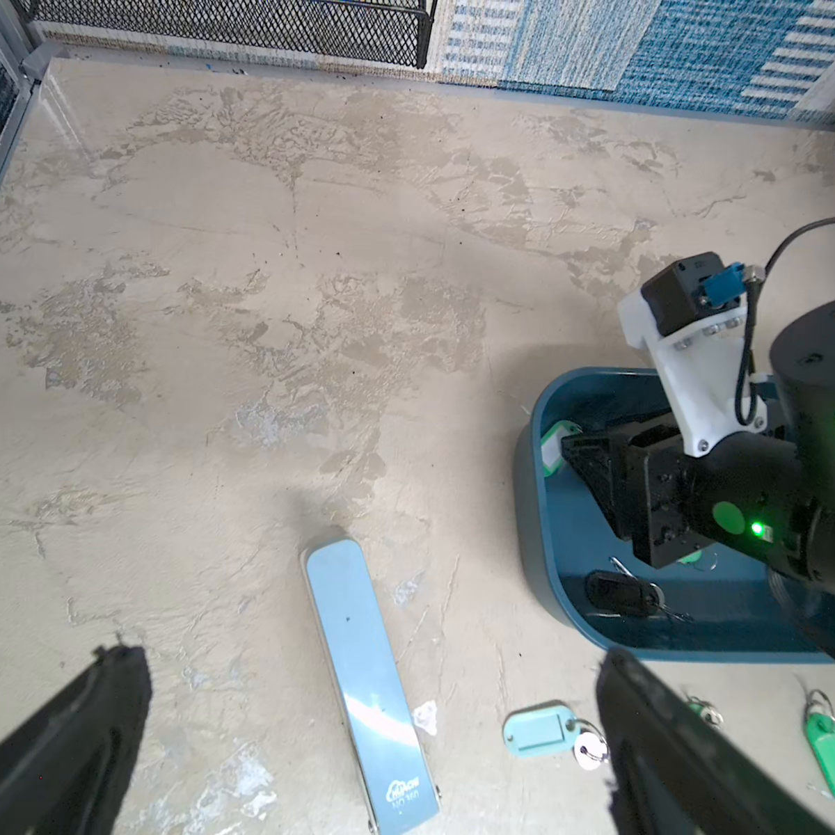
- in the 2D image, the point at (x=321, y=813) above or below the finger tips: Below.
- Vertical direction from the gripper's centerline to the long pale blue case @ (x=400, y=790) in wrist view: Down.
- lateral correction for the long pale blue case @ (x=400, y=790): Right.
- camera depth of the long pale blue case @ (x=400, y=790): 9 inches.
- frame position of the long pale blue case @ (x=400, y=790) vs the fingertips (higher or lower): Lower.
